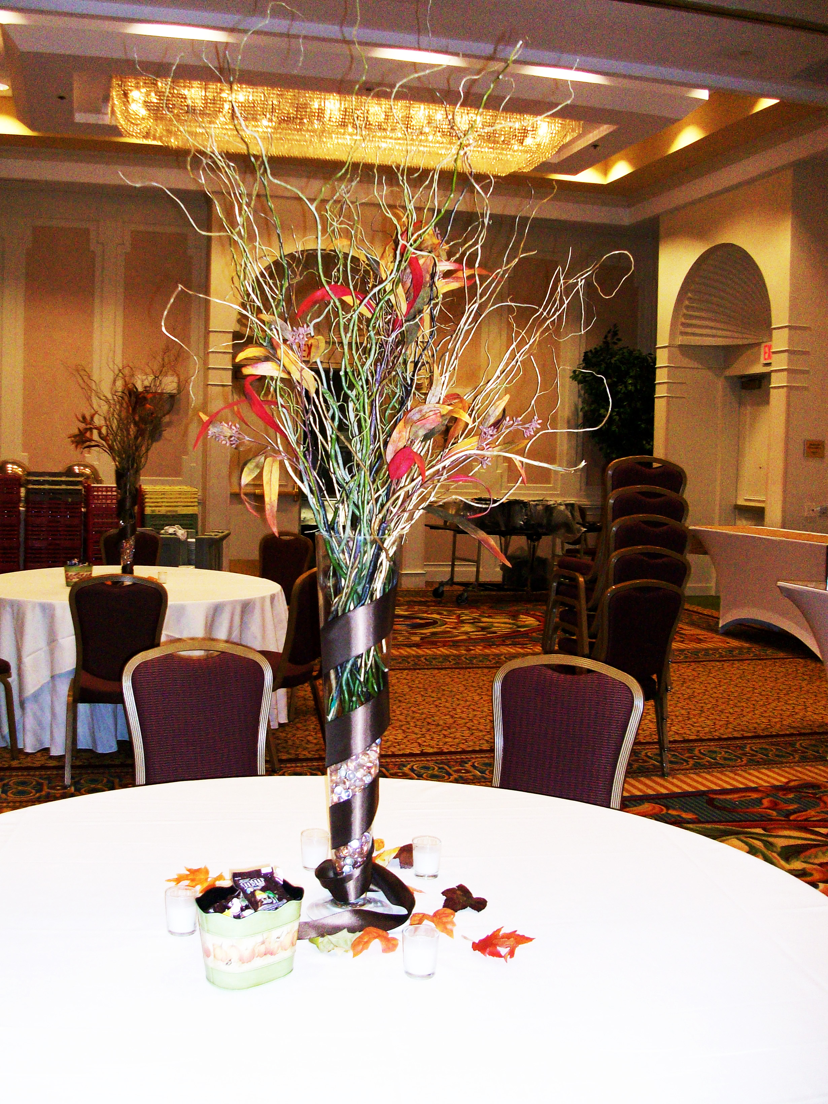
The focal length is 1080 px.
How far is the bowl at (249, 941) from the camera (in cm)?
156.9
